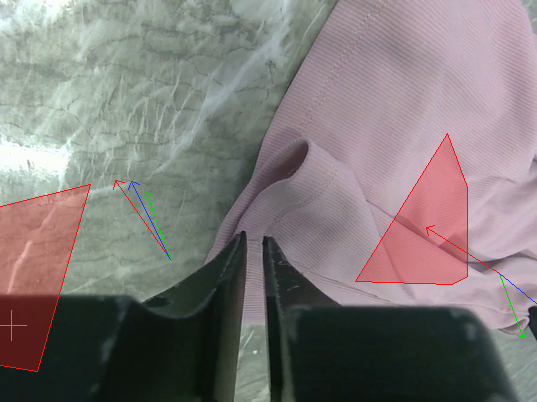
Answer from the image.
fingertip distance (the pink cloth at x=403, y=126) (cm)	9.2
